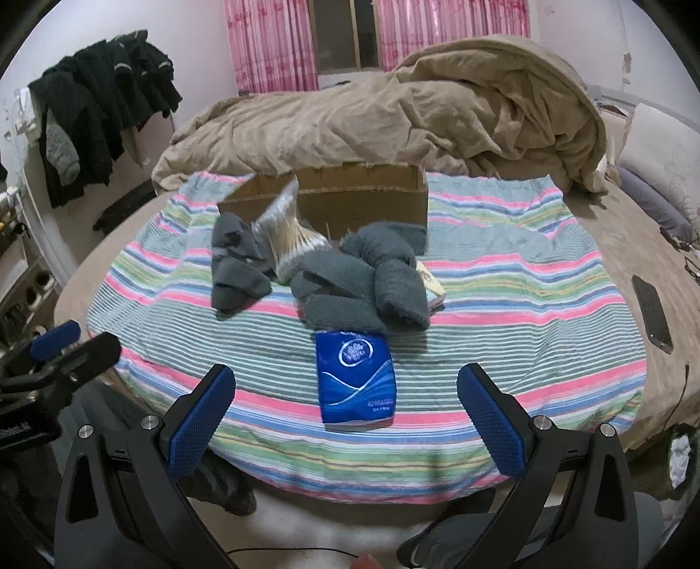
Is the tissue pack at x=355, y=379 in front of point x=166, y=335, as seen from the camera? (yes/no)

Yes.

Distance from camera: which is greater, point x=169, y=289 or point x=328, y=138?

point x=328, y=138

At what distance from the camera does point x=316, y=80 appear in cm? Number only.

215.7

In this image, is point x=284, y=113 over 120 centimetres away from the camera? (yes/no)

No.

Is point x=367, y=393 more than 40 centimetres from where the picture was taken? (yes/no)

No.

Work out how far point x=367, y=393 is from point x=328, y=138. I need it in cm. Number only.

50.1

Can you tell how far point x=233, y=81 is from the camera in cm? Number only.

216.8

